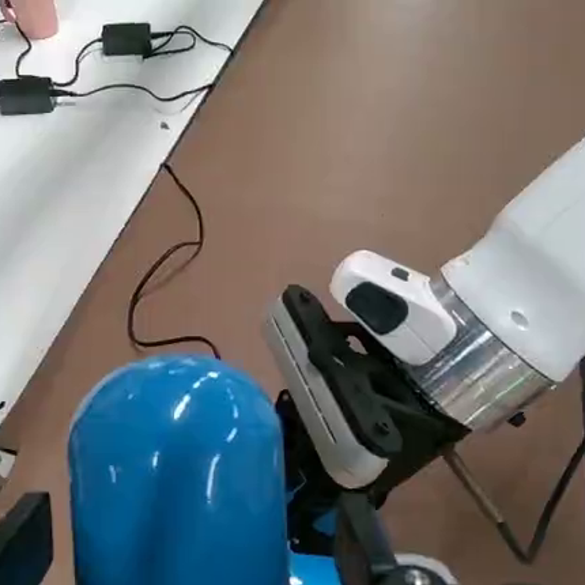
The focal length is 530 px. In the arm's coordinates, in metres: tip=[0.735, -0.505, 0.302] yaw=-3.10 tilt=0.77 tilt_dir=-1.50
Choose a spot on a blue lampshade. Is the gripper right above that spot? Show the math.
Blue lampshade: pixel (178, 504)
Spot straight below the gripper: (196, 504)
Offset right in the image: about -0.001 m
Offset up in the image: about -0.013 m
Image right, in the arm's axes = (cos(yaw), sin(yaw)) = (cos(-3.10), sin(-3.10)) = (-0.999, -0.042)
Image up, in the arm's axes = (-sin(yaw), cos(yaw)) = (0.042, -0.999)
Move = offset right * image right + offset up * image up = -0.001 * (-0.999, -0.042) + (-0.013) * (0.042, -0.999) = (0.000, 0.013) m
Target = tip + move = (0.735, -0.505) + (0.000, 0.013) = (0.735, -0.492) m
Distance to move = sqrt(0.000^2 + 0.013^2) = 0.013 m
Lined up (within 0.02 m)? 0.013 < 0.02, so yes
